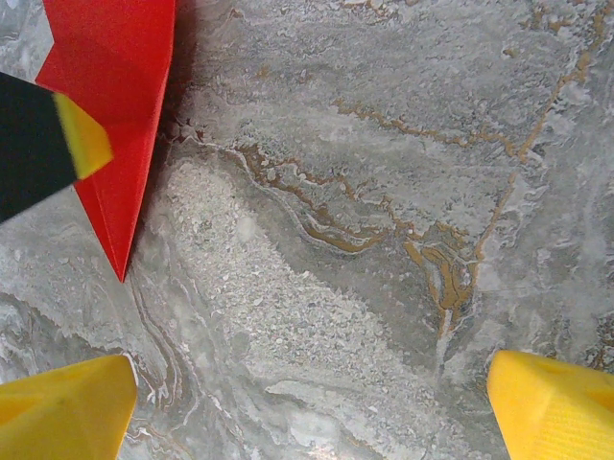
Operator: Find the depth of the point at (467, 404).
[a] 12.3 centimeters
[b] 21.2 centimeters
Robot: a
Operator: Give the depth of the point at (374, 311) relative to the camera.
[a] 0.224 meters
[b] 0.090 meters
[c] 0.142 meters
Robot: c
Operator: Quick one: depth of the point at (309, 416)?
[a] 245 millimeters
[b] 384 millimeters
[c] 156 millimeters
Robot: c
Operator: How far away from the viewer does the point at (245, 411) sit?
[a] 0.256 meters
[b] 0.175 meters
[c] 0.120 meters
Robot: b
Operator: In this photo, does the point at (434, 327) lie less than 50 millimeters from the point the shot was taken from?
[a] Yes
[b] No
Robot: b
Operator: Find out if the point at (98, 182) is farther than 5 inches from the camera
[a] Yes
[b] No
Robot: a
